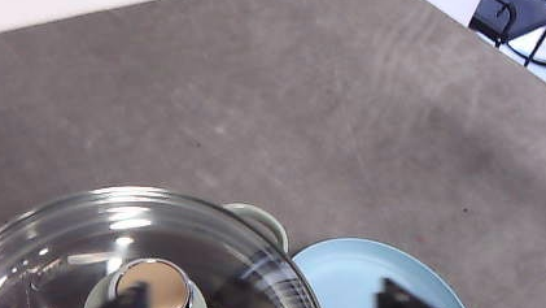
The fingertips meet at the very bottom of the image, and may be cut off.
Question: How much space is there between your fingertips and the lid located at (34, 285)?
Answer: The lid located at (34, 285) sits 30.8cm from the gripper's fingertips.

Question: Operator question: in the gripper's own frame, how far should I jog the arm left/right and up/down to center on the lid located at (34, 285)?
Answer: Aligning the claw with the lid located at (34, 285) in the gripper frame takes 15.4cm to the left and 13.3cm down.

